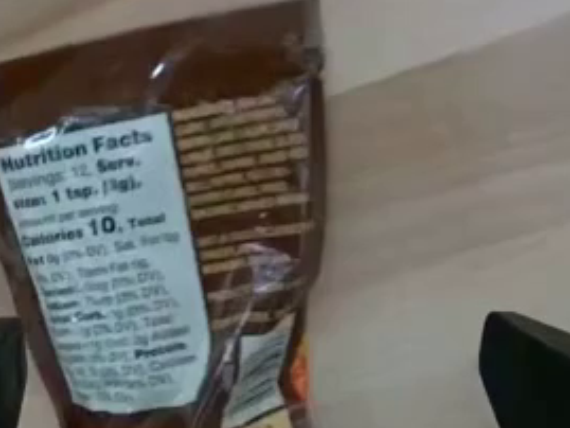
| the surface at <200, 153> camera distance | 6 inches |
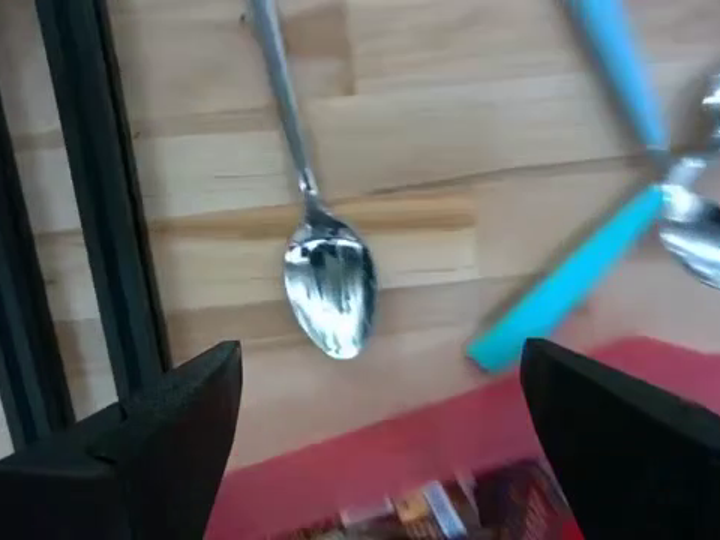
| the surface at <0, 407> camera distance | 9 inches |
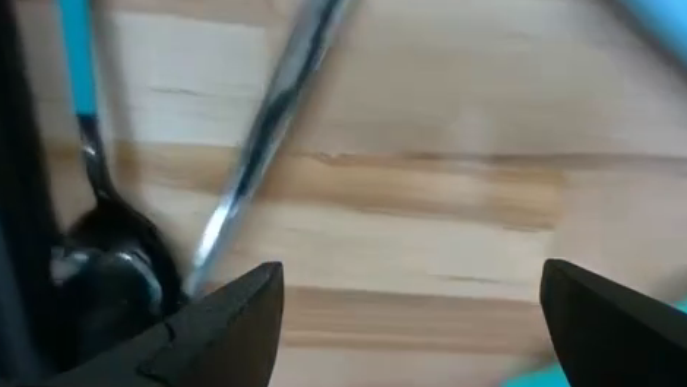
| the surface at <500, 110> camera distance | 5 inches |
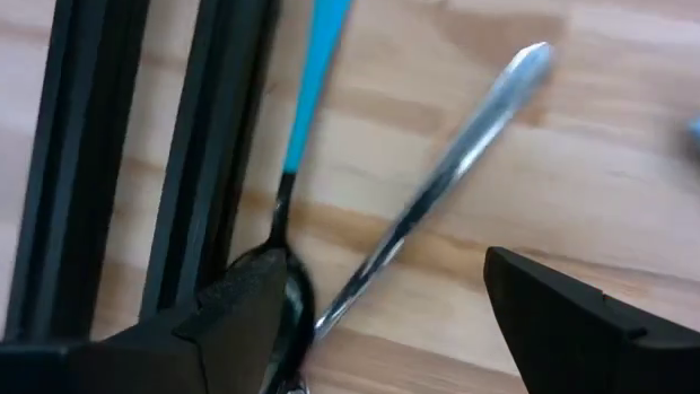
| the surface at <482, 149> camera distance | 5 inches |
